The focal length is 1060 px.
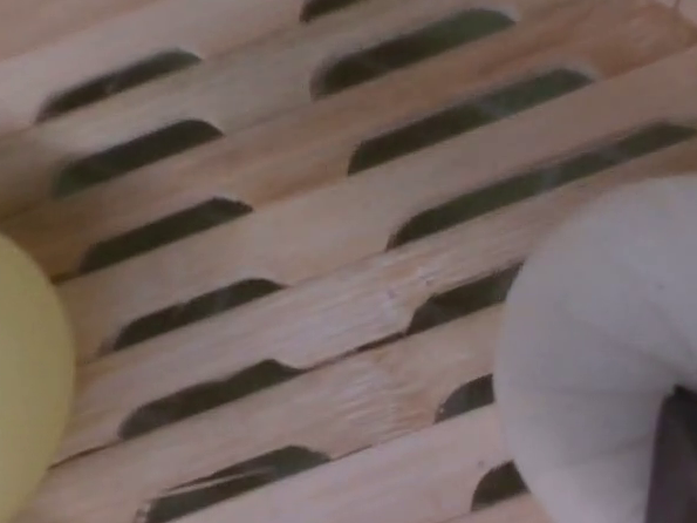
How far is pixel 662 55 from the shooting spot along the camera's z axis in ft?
0.563

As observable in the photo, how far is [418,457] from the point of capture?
16.5 centimetres

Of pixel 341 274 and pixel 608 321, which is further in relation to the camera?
pixel 341 274

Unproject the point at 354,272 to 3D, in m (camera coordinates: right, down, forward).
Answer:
(0.001, 0.002, 0.173)

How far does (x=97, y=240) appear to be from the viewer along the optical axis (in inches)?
7.08

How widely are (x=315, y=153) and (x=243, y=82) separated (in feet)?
0.059

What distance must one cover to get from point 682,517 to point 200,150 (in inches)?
4.25

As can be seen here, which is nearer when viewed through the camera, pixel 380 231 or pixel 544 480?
pixel 544 480

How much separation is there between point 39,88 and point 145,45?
21 millimetres

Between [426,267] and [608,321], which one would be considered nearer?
[608,321]

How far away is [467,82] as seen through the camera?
0.175 meters

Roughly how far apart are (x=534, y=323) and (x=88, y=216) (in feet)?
0.291

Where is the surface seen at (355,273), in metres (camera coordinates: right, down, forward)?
(0.001, 0.002, 0.173)

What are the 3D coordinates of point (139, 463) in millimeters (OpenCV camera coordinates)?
(-34, 33, 172)

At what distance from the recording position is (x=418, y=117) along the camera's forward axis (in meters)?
0.176

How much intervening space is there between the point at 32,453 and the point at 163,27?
76 millimetres

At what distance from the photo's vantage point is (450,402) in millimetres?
168

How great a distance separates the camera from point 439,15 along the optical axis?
7.03 inches

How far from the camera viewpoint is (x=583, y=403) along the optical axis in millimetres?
118

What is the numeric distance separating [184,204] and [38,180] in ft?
0.088

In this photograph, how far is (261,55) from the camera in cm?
18.1
